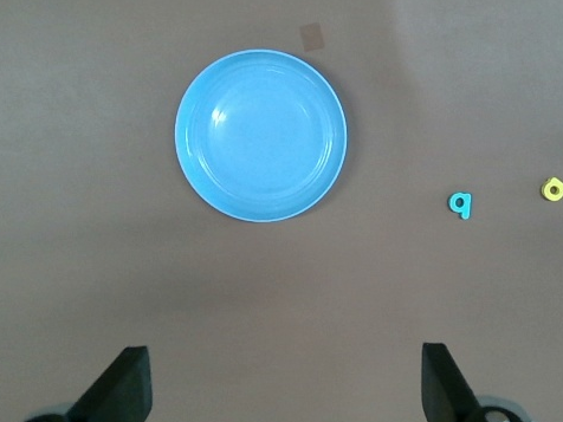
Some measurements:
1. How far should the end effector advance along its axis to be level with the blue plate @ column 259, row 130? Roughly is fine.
The along-axis distance from the fingertips to the blue plate @ column 259, row 130 works out to 39 cm.
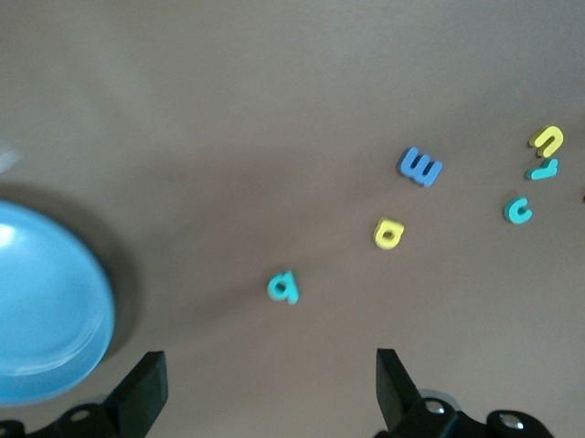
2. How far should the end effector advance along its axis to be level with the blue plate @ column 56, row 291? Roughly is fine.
The along-axis distance from the fingertips to the blue plate @ column 56, row 291 works out to 15 cm.
